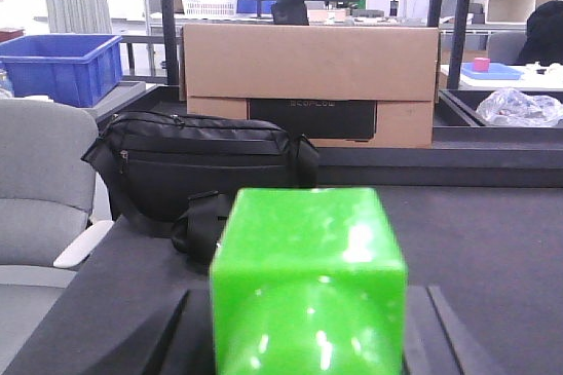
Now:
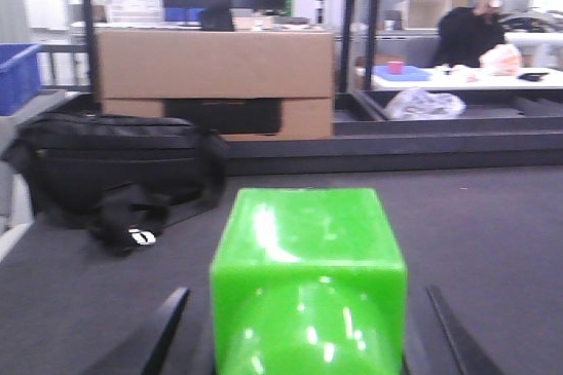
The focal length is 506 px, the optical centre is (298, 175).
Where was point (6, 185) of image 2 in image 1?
[88, 180]
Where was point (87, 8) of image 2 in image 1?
[167, 0]
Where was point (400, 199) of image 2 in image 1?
[512, 222]
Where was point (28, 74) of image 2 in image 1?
[109, 65]
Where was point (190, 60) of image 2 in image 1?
[280, 57]
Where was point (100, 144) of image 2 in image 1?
[184, 147]
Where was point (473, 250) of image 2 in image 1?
out of view
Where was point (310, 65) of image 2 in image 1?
[411, 64]
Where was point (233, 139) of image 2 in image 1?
[322, 144]
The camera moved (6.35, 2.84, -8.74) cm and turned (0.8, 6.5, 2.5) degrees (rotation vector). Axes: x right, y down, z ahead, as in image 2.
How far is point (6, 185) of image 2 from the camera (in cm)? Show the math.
Match in image 1: (88, 180)
Lens distortion: small
Without the rotation = (88, 180) rotated by (-0.8, -6.5, -2.5) degrees = (18, 199)
Disparity in y = 199 − 185 = 14 px
Pixels from centre = 199 − 175 = 24 px
Depth = (focal length × move down − pixels from centre × move ahead) ÷ disparity = (506 × 2.84 − 24 × (-8.74)) ÷ 14 = (1437.04 − (-209.76)) ÷ 14 = 1646.8 ÷ 14 = 117.6 cm
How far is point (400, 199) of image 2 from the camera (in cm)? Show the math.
Match in image 1: (512, 222)
Lens distortion: small
Without the rotation = (512, 222) rotated by (-0.8, -6.5, -2.5) degrees = (449, 219)
Disparity in x = 449 − 400 = 49 px
Pixels from centre = 449 − 298 = 151 px
Depth = (focal length × move right − pixels from centre × move ahead) ÷ disparity = (506 × 6.35 − 151 × (-8.74)) ÷ 49 = (3213.1 − (-1319.74)) ÷ 49 = 4532.84 ÷ 49 = 92.5 cm
